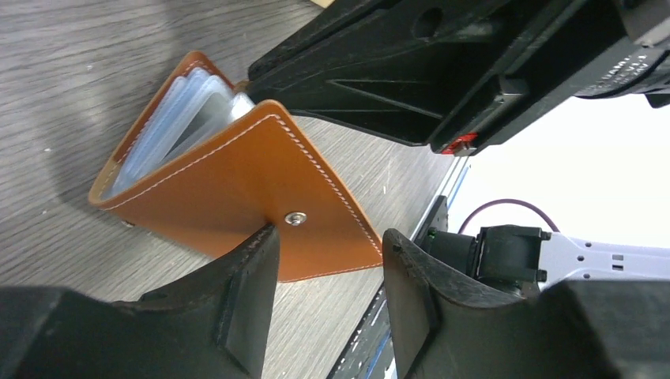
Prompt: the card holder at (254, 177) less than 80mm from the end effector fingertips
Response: yes

